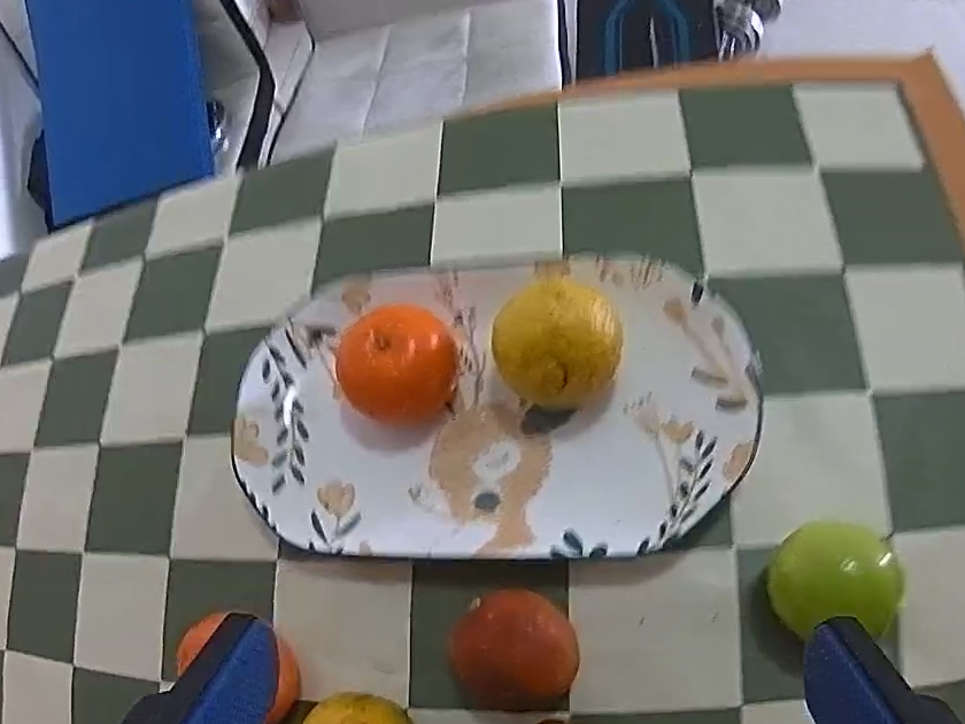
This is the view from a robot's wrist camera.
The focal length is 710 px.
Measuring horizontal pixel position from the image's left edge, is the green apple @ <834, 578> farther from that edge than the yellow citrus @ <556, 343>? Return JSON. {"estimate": "yes"}
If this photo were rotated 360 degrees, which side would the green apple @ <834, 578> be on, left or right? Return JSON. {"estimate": "right"}
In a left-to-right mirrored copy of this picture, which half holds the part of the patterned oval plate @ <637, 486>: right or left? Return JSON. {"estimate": "left"}
